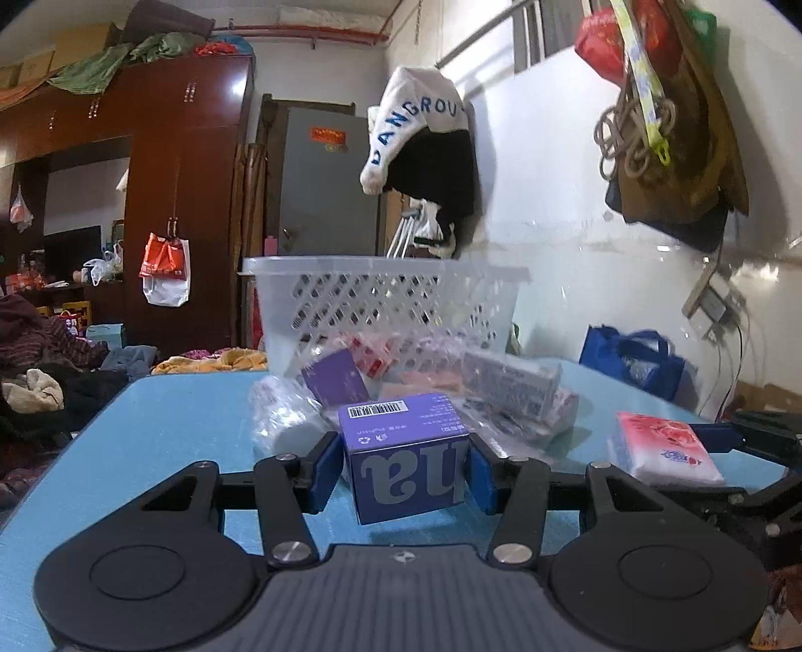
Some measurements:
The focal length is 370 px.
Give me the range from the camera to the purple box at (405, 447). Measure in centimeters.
12.9cm
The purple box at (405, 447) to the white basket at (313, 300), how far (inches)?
8.3in
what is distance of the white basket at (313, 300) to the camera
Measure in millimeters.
309mm
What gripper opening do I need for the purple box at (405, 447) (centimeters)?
4.4cm
